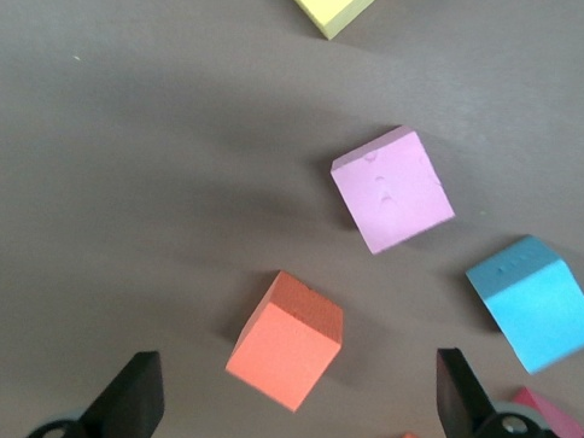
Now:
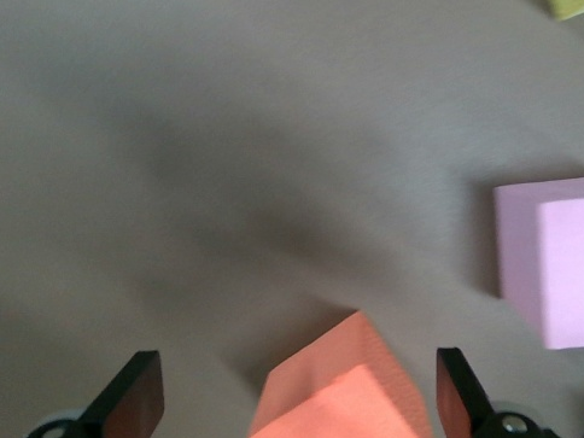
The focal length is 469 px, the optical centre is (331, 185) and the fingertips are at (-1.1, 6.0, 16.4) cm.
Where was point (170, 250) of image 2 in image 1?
[153, 274]
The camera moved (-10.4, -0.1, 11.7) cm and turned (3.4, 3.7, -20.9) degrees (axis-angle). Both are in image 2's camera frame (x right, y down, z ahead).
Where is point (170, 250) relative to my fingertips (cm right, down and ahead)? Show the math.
In image 1: (153, 274)
Lens distortion: small
Without the rotation = (153, 274) rotated by (-3.4, -3.7, 20.9) degrees = (90, 228)
Shift in x = 90 − 170 = -80 px
Pixels from centre = 90 − 331 = -241 px
Depth = (focal length × move right − pixels from centre × move ahead) ÷ shift = (469 × (-10.4) − (-241) × 11.7) ÷ (-80) = (-4877.6 − (-2819.7)) ÷ (-80) = -2057.9 ÷ (-80) = 25.7 cm
Right of the camera = (x − centre x) × depth ÷ focal length = (170 − 331) × 25.7 ÷ 469 = -8.8 cm
Down from the camera = (y − centre y) × depth ÷ focal length = (250 − 185) × 25.7 ÷ 469 = 3.6 cm
Offset = (right, down, depth) − fingertips = (-8.8, 3.6, 25.7) − (-1.1, 6.0, 16.4) = (-7.7, -2.4, 9.3) cm
Would closing now pinch that exact spot? no
